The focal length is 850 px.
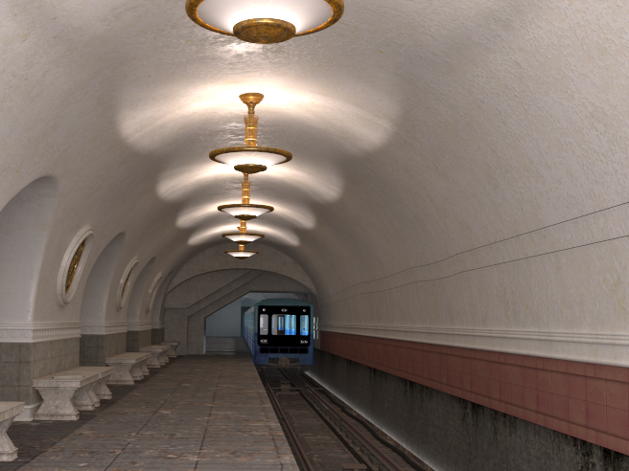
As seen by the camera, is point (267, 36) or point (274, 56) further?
point (274, 56)

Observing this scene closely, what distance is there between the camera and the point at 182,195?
647 inches

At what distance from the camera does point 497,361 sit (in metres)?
9.98

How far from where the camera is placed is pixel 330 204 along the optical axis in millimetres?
16393

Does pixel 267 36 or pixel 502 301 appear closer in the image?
pixel 267 36

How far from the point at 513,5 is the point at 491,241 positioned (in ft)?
13.3

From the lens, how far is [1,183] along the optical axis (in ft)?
25.6

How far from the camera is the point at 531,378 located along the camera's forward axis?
29.0 feet

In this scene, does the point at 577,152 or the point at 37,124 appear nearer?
the point at 577,152

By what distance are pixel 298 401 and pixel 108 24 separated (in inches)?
788

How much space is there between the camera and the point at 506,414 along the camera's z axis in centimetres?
992

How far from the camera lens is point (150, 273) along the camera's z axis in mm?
22060

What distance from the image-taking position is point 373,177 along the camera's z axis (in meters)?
12.5

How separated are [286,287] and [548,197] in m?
24.4

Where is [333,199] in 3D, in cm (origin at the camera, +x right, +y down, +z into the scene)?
(34, -66, 1581)

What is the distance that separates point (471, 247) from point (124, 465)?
200 inches

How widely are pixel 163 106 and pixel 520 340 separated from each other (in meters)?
4.79

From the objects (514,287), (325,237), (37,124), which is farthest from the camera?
(325,237)

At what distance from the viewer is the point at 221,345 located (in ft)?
142

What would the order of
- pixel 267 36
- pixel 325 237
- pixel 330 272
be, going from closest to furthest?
pixel 267 36 → pixel 325 237 → pixel 330 272

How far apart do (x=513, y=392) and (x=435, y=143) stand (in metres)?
2.84

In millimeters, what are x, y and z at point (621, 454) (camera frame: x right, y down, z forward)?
(2468, 1768, 7033)

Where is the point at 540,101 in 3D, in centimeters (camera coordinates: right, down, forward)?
(175, -104, 682)
